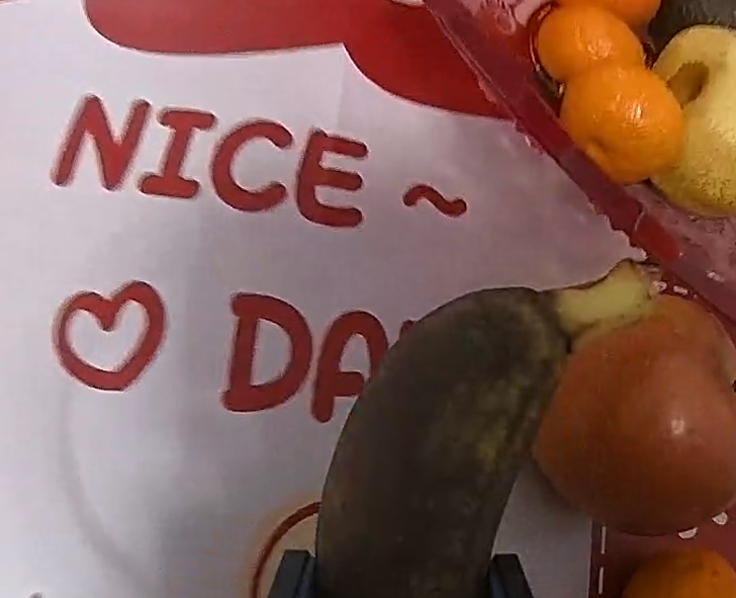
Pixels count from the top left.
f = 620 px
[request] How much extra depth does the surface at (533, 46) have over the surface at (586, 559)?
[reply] It's 5.6 centimetres deeper.
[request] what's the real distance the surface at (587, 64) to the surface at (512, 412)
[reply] About 14.5 centimetres.
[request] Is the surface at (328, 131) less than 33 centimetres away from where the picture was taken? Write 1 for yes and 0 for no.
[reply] 1
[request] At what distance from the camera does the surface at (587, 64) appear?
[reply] 19.7 centimetres, roughly.
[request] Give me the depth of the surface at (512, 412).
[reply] Around 10.8 centimetres.
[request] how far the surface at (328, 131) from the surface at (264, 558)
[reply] roughly 12.7 centimetres
